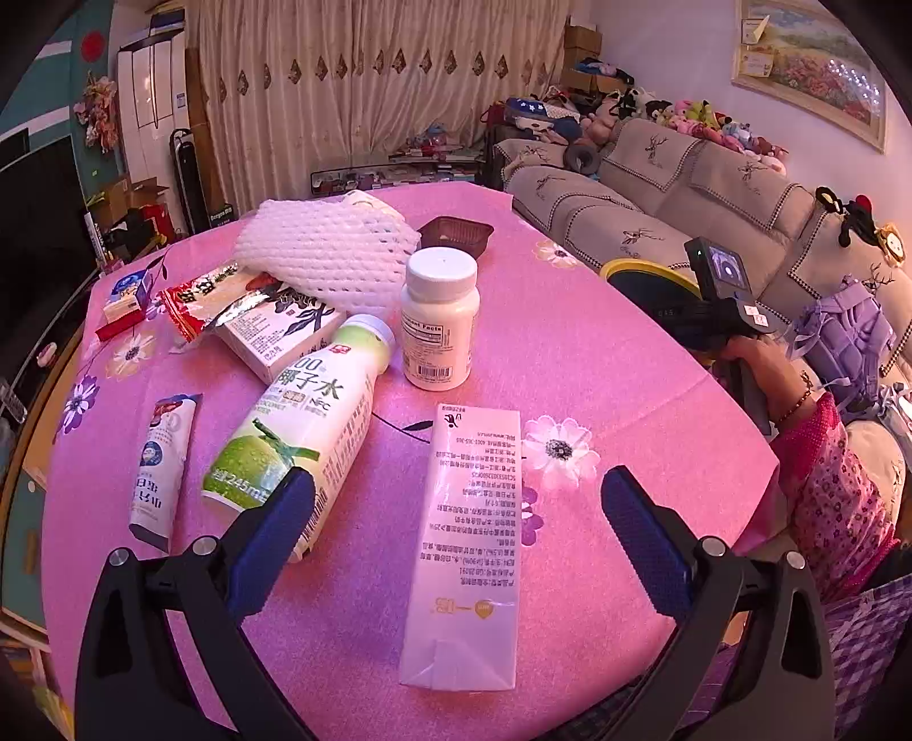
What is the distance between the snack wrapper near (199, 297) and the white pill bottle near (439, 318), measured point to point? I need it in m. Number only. 0.202
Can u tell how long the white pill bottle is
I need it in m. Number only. 0.092
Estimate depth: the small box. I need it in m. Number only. 0.217
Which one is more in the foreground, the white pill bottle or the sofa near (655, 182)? white pill bottle
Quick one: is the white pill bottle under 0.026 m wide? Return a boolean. False
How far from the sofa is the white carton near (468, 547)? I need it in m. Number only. 2.060
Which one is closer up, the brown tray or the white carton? white carton
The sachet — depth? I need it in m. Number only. 0.152
